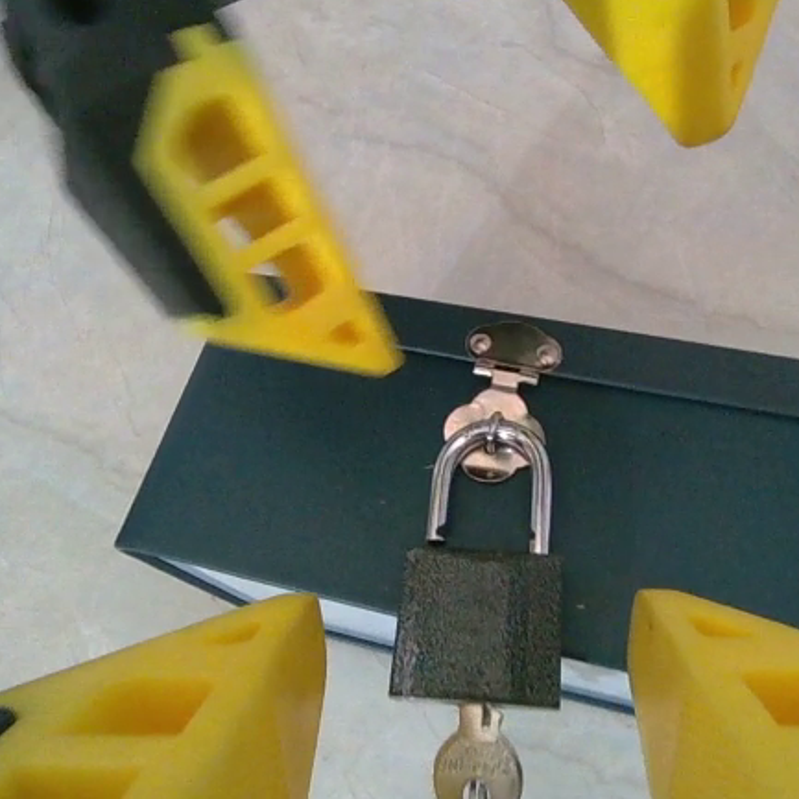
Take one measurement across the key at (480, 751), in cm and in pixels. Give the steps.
True span ≈ 1.4 cm
Endpoints: (438, 751), (515, 751)
Span in the image = 515 − 438 = 77 px
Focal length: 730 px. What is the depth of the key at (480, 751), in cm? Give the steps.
Distance = focal length × true span ÷ span in the image = 730 × 1.4 ÷ 77 = 13.3 cm
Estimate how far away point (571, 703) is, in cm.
25.0
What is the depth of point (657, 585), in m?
0.147
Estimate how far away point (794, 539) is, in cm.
14.9
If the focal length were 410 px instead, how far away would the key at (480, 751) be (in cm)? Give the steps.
Distance = focal length × true span ÷ span in the image = 410 × 1.4 ÷ 77 = 7.5 cm
